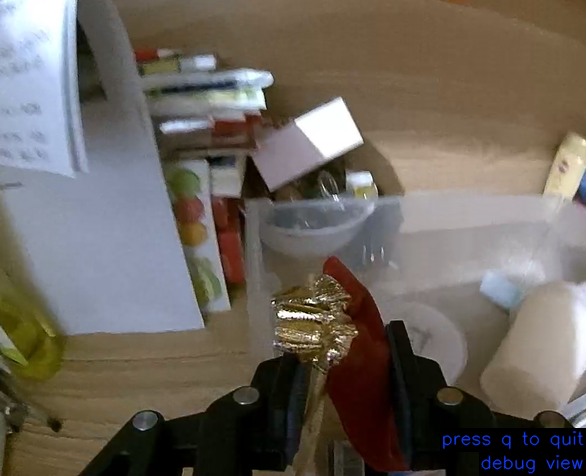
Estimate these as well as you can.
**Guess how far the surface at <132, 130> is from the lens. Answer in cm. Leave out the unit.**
13.3

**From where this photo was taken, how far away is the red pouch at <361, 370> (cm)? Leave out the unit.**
8.8

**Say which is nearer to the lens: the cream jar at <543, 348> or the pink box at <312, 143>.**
cream jar

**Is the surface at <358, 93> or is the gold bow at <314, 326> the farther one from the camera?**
surface at <358, 93>

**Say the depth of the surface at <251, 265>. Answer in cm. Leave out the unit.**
15.5

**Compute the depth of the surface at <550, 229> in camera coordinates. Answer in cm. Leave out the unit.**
23.3

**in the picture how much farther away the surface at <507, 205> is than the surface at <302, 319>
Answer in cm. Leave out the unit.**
11.4

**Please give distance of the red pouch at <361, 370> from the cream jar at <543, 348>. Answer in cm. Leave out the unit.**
11.5

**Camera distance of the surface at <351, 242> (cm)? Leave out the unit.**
22.7

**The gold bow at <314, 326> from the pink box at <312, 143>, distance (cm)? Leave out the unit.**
14.8

